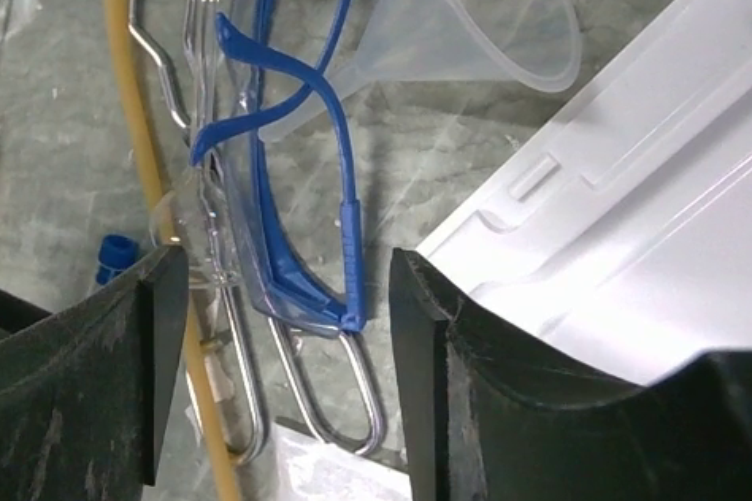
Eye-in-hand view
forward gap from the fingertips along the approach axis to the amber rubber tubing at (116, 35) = 4.9 inches
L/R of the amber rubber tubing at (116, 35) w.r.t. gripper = Left
